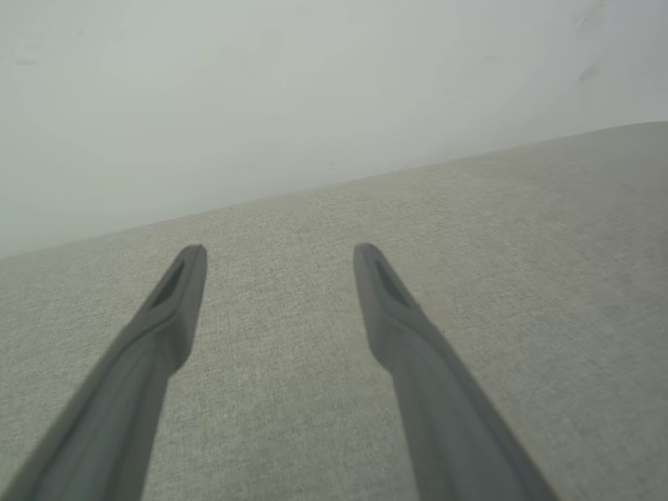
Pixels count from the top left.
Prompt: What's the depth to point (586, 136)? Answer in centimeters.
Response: roughly 48.1 cm

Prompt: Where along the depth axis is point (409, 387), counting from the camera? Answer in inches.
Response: roughly 3.0 in

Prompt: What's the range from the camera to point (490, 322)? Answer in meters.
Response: roughly 0.224 m

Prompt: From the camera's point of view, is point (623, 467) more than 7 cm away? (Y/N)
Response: Y

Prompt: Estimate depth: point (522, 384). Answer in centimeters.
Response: roughly 19.2 cm

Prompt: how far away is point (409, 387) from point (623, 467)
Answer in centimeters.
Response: roughly 14.7 cm

